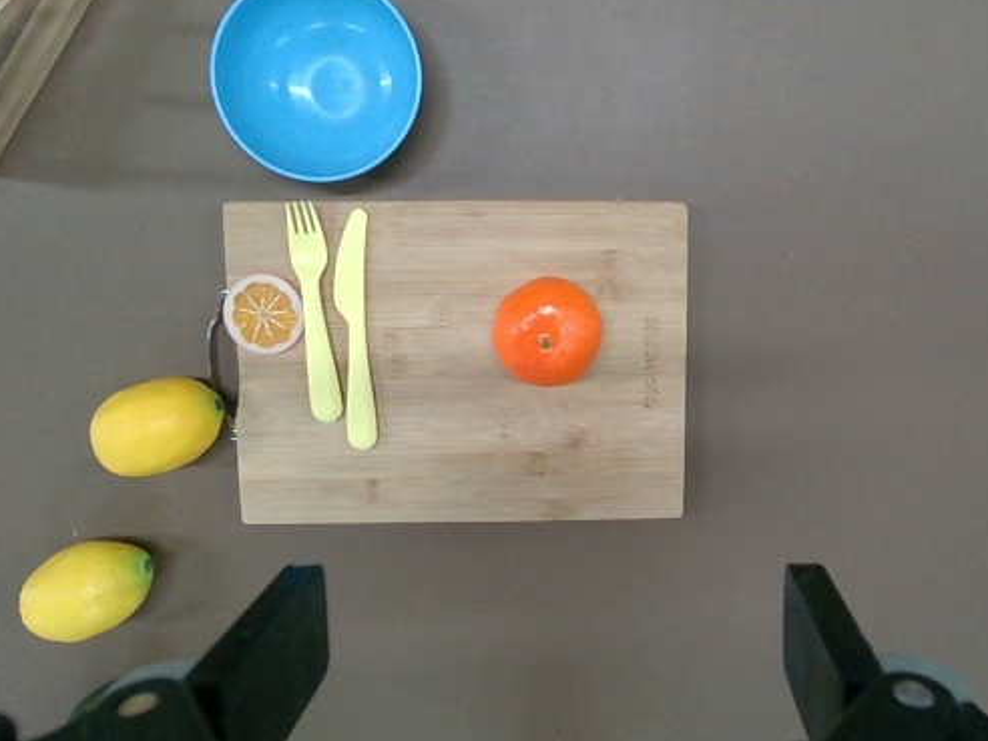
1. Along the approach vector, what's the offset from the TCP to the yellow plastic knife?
~39.2 cm
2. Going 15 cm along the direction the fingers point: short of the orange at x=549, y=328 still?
yes
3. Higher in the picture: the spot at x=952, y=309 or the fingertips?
the spot at x=952, y=309
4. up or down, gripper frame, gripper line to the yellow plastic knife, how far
3.3 cm up
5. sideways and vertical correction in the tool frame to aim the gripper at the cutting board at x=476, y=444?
8.7 cm to the left, 9.0 cm down
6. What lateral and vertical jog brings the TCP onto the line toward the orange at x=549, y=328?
2.8 cm to the left, 0.5 cm up
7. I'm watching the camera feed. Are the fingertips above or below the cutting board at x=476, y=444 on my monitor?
below
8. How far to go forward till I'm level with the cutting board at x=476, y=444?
~40.6 cm
